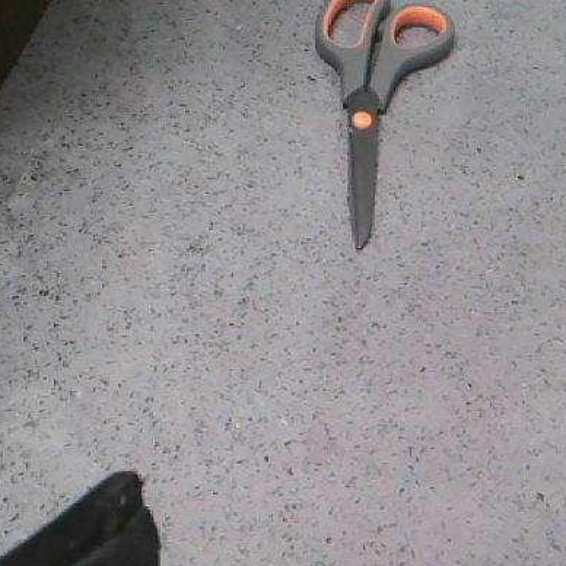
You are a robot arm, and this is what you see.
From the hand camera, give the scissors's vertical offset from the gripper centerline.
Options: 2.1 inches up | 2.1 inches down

2.1 inches up

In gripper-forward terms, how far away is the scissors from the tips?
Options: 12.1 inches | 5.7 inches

12.1 inches

